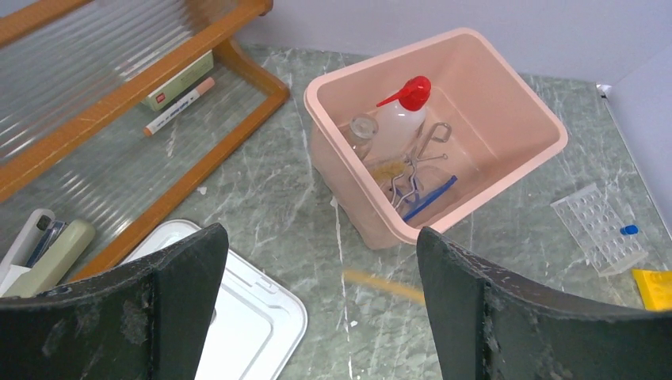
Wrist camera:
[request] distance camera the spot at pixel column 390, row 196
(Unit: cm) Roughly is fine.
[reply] 49 cm
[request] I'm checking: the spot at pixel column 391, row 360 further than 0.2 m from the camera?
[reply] Yep
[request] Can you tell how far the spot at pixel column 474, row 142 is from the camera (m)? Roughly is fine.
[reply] 0.55 m
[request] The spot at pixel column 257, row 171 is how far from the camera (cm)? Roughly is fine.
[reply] 48 cm
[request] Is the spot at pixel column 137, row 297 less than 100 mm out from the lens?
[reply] Yep
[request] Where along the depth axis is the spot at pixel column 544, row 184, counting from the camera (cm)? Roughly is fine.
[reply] 58 cm
